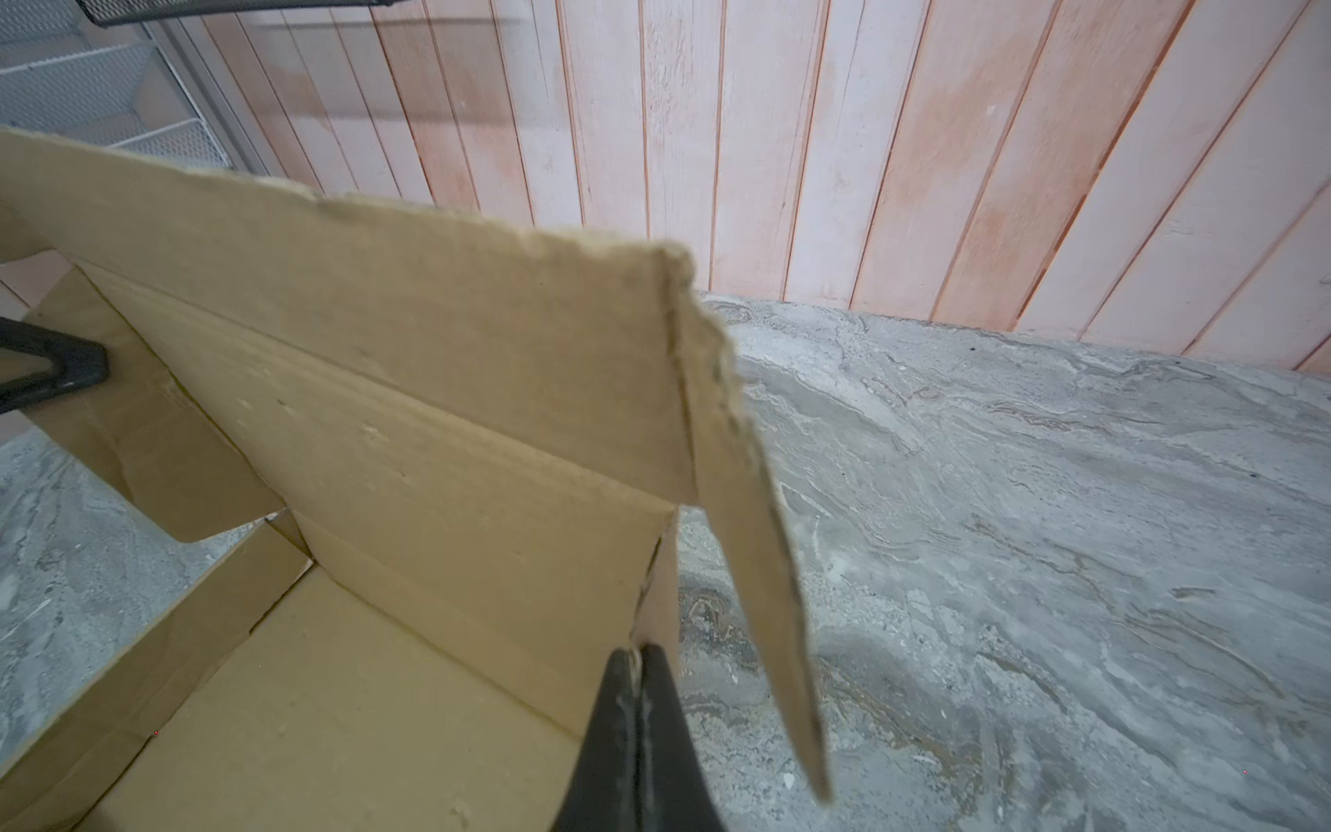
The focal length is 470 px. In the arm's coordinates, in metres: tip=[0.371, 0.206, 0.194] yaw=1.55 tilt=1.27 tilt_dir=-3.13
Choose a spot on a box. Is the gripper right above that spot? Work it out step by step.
Box: pixel (362, 712)
Where the gripper would land: (668, 815)
Error right in the picture ≈ -0.165 m
Error up in the picture ≈ 0.045 m
Picture right, in the arm's axes = (cos(yaw), sin(yaw)) = (cos(1.55), sin(1.55)) = (0.021, 1.000)
Picture up, in the arm's axes = (-sin(yaw), cos(yaw)) = (-1.000, 0.021)
Move = error right × picture right + error up × picture up = -0.165 × (0.021, 1.000) + 0.045 × (-1.000, 0.021) = (-0.048, -0.164) m
Target = tip + move = (0.371, 0.206) + (-0.048, -0.164) = (0.323, 0.042) m
Length of the move = √((-0.048)² + (-0.164)²) = 0.171 m
Lined up (within 0.02 m)? 0.171 ≥ 0.02, so no
